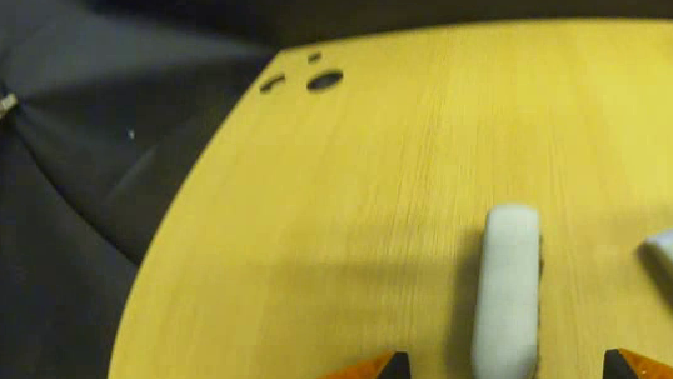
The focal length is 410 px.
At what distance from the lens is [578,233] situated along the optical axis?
0.251 m

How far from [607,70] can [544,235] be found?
0.261 metres

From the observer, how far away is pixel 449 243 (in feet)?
0.962

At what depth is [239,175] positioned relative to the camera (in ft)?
1.496

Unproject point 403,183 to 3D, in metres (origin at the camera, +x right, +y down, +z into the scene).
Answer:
(0.060, -0.006, 0.354)

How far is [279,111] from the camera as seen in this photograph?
0.520 meters

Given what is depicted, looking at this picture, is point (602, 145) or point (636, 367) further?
point (602, 145)

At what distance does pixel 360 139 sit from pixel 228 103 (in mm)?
362

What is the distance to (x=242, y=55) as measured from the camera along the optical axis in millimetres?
626

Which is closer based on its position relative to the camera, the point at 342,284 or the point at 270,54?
the point at 342,284

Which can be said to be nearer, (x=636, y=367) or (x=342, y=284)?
(x=636, y=367)

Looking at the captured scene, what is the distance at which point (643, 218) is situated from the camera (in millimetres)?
233

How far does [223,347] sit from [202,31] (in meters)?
0.513

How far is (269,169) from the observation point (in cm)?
44.3

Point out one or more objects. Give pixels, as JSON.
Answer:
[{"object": "broom", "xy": [504, 313]}]

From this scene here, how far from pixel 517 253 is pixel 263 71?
553 mm

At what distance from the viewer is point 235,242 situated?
0.387 m

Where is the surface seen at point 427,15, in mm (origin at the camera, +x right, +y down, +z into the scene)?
(111, -283, 516)
